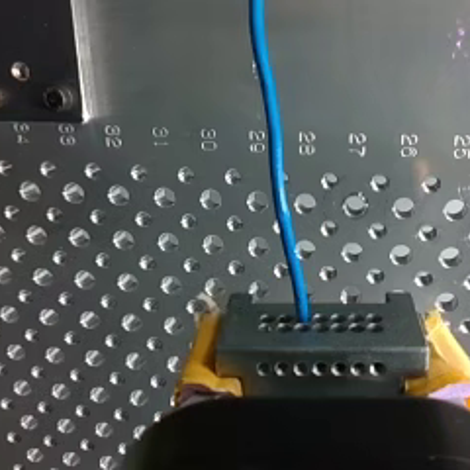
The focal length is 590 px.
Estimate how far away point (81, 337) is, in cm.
27.8
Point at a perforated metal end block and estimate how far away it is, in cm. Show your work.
Location: (349, 355)
Edge pixels: (218, 344), (425, 344)
Apparent size = 425 - 218 = 207 px
True size ≈ 4.0 cm
Depth = focal length × true size / apparent size = 590 × 4.0 / 207 = 11.4 cm
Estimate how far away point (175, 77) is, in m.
0.231
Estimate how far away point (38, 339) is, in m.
0.282
